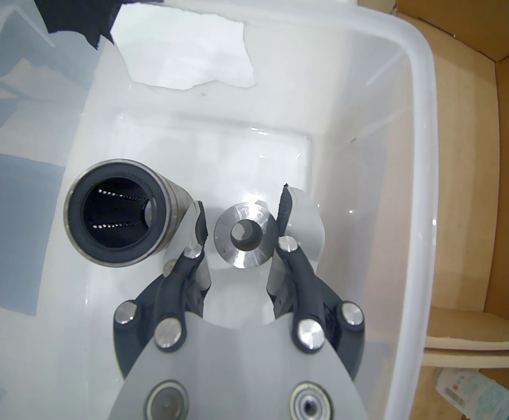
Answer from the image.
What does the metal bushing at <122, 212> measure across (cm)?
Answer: About 5.3 cm
